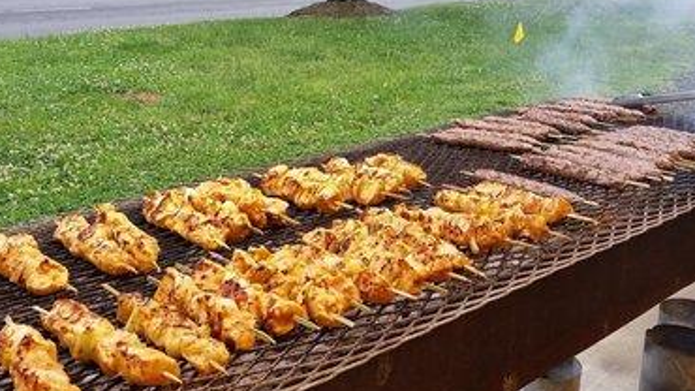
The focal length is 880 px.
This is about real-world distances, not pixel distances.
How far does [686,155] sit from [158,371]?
2733mm

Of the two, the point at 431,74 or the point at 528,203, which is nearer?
the point at 528,203

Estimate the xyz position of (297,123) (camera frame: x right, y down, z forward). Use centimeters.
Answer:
(-50, -72, 877)

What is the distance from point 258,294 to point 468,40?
1153 cm

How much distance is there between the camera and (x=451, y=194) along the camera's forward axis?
3353 mm

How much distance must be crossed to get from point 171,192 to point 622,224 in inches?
63.2

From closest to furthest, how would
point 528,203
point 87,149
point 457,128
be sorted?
point 528,203, point 457,128, point 87,149

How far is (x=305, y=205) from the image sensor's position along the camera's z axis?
10.9ft

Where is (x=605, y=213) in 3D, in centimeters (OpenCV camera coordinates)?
(95, 6, 328)

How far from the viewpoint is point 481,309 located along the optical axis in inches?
95.1

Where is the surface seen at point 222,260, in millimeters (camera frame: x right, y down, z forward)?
(-406, 210, 2850)

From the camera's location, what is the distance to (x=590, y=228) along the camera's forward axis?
3122 mm

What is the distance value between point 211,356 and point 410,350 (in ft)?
1.63

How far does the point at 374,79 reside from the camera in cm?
1059

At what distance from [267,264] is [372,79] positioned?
8.05 m

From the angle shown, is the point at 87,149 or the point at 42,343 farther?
the point at 87,149

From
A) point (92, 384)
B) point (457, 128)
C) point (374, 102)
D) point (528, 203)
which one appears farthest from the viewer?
point (374, 102)

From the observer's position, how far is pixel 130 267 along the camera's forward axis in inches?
106

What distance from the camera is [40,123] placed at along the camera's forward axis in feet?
26.2

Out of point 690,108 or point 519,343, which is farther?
point 690,108

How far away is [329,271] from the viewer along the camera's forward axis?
8.40 feet

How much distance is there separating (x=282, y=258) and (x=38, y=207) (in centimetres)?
404

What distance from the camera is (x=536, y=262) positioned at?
2.77m
